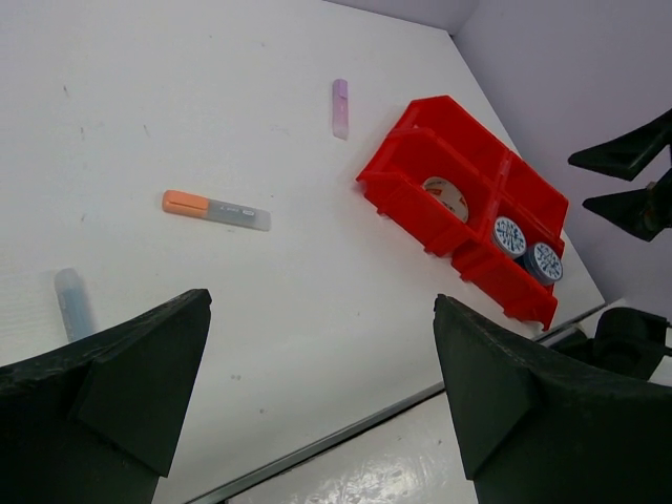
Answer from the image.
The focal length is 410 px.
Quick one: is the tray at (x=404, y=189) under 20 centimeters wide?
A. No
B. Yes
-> A
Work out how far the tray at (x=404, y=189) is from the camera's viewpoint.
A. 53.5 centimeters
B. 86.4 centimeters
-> A
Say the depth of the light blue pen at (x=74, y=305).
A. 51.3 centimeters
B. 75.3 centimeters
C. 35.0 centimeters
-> C
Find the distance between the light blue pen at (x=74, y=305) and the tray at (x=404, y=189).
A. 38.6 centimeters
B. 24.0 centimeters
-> A
